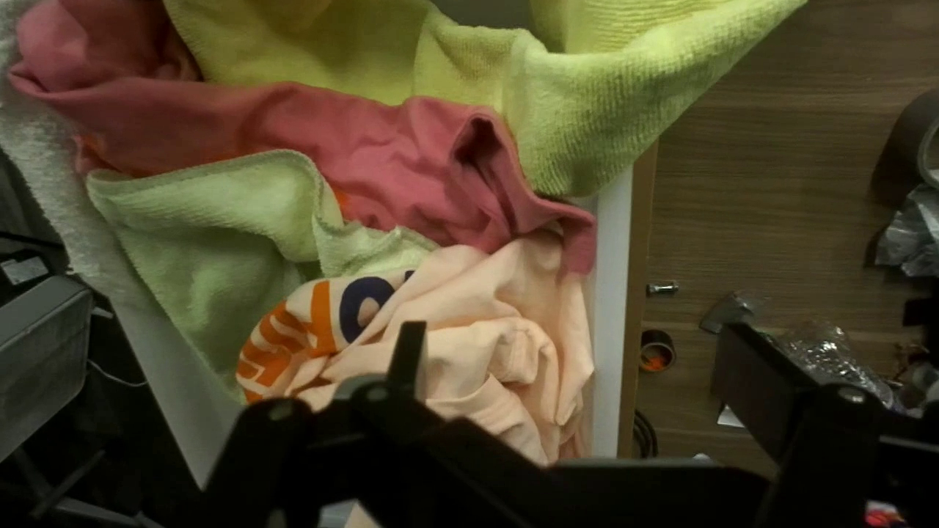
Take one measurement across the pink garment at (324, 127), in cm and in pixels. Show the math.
Physical span ≈ 19.3 cm
Edge pixels: (20, 60), (521, 171)
Apparent span = √((521 − 20)² + (171 − 60)²) = 513 px
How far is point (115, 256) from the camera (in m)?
0.27
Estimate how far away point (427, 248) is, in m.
0.26
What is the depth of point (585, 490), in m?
0.08
